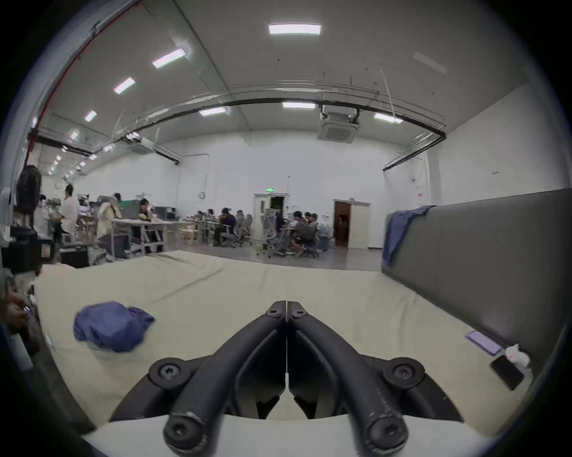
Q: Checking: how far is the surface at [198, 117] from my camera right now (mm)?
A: 5782 mm
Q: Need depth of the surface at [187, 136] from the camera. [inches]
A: 292.3 in
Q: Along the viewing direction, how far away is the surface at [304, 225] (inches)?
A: 171.8 in
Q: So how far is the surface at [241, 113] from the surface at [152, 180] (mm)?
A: 6697 mm
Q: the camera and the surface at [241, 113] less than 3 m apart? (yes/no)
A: no
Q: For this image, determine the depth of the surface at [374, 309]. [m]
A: 0.627 m
